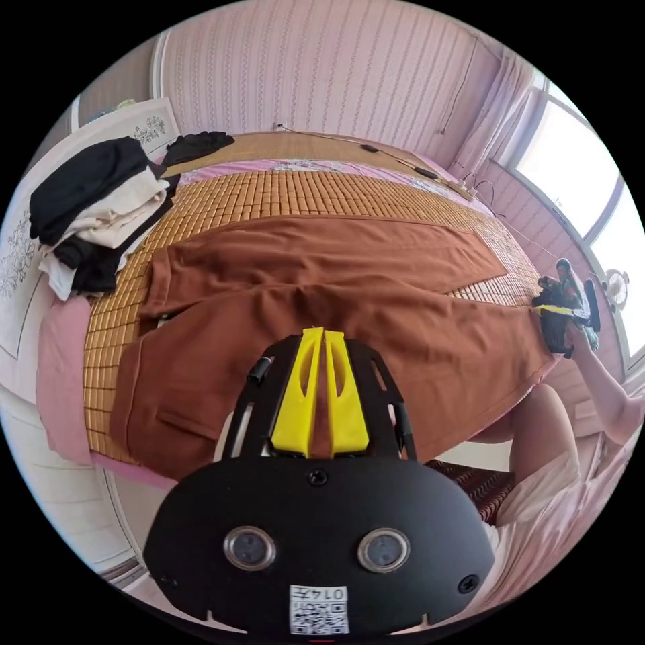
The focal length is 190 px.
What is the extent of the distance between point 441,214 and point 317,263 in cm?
63.2

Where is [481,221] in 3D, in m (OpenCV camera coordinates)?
(0.828, -0.575, 0.700)

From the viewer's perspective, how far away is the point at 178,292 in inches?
10.49

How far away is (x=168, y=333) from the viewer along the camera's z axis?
21.3 cm

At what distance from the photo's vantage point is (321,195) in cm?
48.1

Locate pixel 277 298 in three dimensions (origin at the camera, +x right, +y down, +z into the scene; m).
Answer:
(-0.067, -0.043, 0.258)

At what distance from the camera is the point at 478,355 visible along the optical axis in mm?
300

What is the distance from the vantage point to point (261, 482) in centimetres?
4.3

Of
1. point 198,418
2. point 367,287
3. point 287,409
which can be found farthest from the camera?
point 367,287

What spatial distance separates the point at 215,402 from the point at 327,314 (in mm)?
189

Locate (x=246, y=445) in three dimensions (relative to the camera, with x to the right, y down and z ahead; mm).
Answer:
(-28, 42, 57)

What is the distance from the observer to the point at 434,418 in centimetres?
24.3

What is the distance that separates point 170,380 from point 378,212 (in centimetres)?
61.8

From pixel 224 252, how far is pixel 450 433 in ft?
1.62

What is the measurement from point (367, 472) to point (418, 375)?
0.831ft

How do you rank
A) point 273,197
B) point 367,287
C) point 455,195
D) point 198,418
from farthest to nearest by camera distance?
point 455,195
point 273,197
point 367,287
point 198,418

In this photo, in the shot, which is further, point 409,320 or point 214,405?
point 409,320

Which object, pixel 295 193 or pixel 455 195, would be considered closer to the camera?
pixel 295 193

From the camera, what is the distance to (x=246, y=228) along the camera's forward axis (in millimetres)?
345

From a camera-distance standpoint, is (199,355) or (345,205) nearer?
(199,355)

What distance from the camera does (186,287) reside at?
0.27 m

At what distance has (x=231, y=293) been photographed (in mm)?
245

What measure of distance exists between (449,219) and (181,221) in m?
0.92
